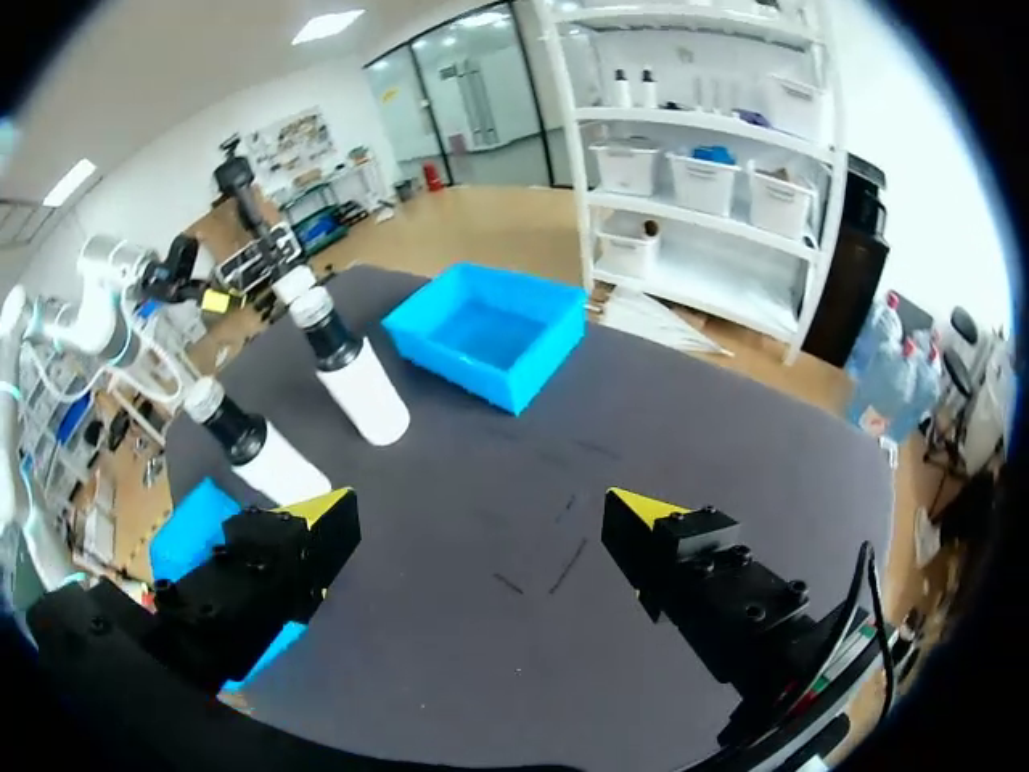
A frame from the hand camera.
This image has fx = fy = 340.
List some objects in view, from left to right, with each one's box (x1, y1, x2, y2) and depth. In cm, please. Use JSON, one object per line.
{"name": "white bottle with black top", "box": [183, 376, 331, 505], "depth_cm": 24.8}
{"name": "white bottle with black top", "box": [289, 286, 410, 446], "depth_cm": 30.7}
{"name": "blue plastic bin", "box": [384, 264, 587, 415], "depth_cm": 48.8}
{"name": "red fire extinguisher", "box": [423, 162, 445, 191], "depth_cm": 393.3}
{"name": "white storage shelf", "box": [587, 188, 820, 262], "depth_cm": 113.4}
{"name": "white plastic basket", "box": [590, 140, 659, 196], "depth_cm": 115.3}
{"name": "white plastic basket", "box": [598, 216, 661, 280], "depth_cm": 141.1}
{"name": "white plastic basket", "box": [667, 153, 740, 217], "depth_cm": 95.7}

